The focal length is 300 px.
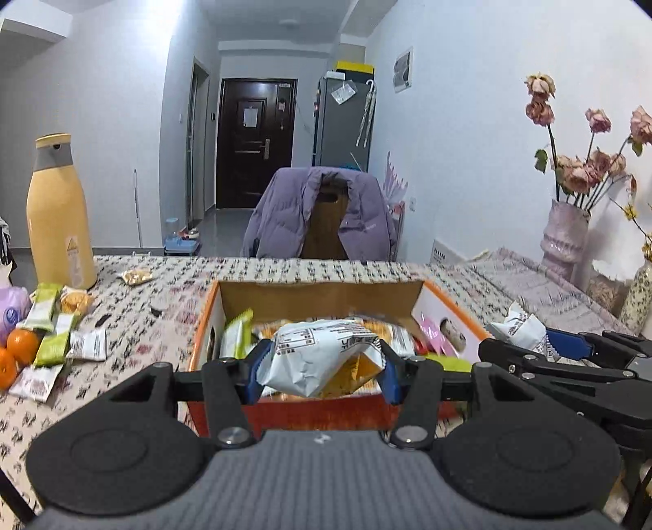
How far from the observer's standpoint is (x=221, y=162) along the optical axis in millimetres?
4304

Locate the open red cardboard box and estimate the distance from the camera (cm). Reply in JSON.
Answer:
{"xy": [318, 412], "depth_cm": 23.8}

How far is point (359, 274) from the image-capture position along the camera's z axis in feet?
2.177

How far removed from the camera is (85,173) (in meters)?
2.115

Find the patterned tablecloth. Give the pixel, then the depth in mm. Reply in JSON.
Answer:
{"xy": [155, 326], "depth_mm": 405}

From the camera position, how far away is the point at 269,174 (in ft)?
14.820

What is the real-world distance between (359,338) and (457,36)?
1.812 meters

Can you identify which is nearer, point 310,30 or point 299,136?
point 310,30

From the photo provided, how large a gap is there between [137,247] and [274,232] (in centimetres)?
203.9

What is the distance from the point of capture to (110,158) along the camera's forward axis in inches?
83.99

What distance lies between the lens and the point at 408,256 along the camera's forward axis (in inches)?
78.66

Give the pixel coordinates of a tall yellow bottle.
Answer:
[59,212]

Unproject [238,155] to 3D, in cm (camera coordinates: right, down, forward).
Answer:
(-130.5, -178.5, 431.4)

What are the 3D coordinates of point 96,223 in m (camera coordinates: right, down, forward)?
(-2.189, -0.467, 2.318)

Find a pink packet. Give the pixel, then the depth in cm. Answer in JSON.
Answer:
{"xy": [428, 330], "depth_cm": 36.0}

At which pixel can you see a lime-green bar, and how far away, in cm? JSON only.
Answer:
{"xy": [236, 336], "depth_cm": 33.5}

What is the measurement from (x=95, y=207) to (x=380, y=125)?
9.267ft

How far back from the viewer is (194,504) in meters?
0.036

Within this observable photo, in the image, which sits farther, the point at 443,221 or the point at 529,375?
the point at 443,221

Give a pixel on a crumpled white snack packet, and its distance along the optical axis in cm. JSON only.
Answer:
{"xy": [322, 361], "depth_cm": 12.7}

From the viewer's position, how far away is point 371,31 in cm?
267.1

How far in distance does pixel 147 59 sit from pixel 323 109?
5.898 feet

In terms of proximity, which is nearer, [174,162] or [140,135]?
[140,135]
